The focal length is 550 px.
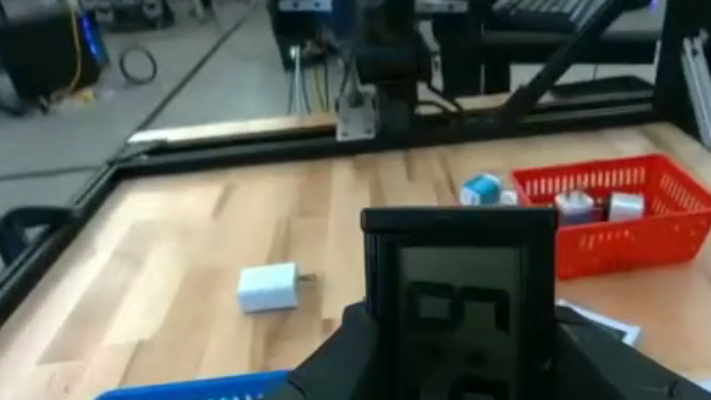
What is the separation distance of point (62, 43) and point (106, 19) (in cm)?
84.5

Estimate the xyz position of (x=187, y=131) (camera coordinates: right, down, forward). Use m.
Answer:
(-0.241, -0.098, 0.842)

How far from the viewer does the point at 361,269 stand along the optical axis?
0.497 metres

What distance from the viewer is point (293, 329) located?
437 millimetres

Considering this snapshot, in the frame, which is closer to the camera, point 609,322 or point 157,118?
point 609,322

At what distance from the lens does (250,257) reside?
1.770 feet

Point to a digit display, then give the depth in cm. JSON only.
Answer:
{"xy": [458, 366], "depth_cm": 9.1}

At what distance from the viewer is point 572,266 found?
17.14 inches

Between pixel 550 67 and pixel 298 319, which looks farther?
pixel 550 67

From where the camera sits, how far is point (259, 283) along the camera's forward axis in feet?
1.508

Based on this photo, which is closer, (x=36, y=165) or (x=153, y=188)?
(x=153, y=188)

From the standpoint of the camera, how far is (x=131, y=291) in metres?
0.516

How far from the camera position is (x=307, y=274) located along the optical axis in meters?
0.500

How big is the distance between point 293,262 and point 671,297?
1.073ft

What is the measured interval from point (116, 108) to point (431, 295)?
13.148ft

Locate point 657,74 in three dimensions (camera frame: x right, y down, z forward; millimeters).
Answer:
(395, -165, 690)

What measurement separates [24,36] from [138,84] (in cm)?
70.3

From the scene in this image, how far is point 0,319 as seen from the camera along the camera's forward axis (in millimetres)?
495
